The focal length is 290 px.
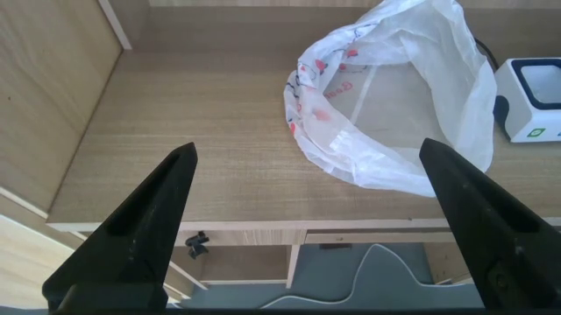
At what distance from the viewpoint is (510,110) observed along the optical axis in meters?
0.407

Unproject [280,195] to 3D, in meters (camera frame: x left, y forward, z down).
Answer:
(0.003, 0.356, 0.037)

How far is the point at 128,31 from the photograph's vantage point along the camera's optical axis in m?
0.473

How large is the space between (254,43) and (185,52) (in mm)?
122

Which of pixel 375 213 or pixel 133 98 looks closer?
pixel 375 213

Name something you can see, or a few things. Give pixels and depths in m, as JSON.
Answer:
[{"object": "bag", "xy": [385, 96], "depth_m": 0.449}, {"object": "scanner", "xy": [530, 87], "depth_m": 0.393}]

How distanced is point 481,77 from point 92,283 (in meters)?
0.424

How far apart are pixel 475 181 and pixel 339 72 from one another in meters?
0.410

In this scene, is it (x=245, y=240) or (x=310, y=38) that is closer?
(x=245, y=240)

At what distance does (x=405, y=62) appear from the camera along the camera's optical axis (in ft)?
1.575

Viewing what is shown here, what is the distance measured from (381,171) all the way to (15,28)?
1.321ft

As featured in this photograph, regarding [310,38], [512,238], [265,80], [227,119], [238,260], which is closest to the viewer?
[512,238]

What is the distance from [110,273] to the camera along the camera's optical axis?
2.70 inches

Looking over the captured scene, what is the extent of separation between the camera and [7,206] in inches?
11.37

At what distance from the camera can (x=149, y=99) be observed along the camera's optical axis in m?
0.430

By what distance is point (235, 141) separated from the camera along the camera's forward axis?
39.5 cm

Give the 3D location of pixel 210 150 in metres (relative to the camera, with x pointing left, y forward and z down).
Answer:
(0.098, 0.386, -0.021)

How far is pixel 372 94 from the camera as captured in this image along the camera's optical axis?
449mm
